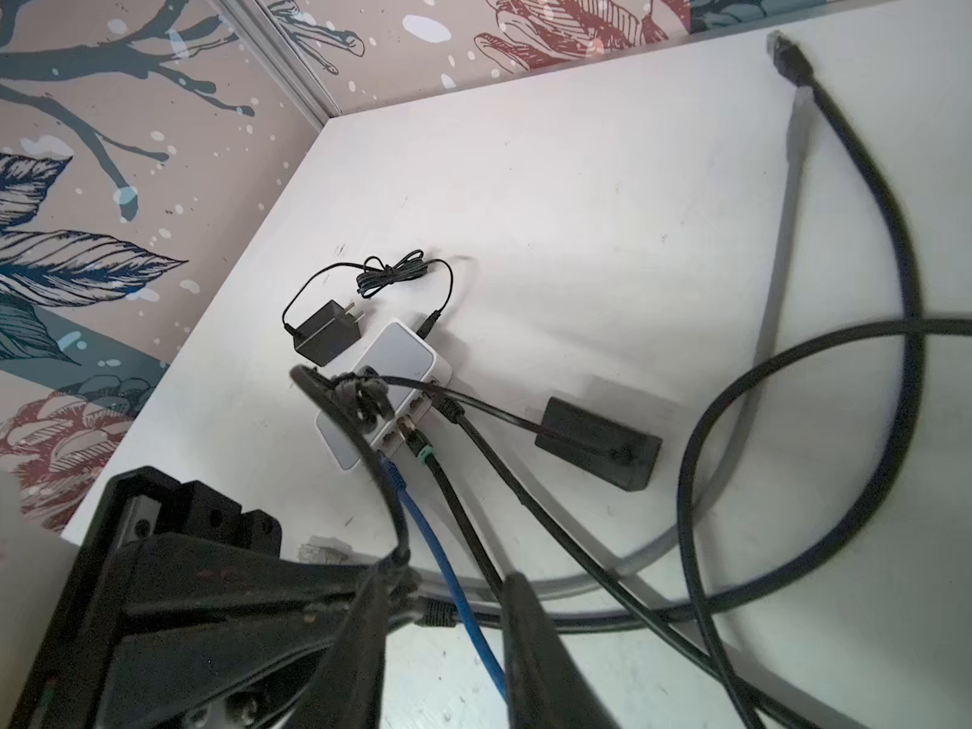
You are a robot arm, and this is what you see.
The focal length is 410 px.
[request] For alignment with the black plug @ (322, 338), what lateral step should the arm take? Report lengths in centimetres.
[reply] left by 10.3
[request] If the hand keeps moving straight where it points, how far until the fingertips are level with the black plug @ (322, 338)? Report lengths in centimetres.
[reply] 27.0
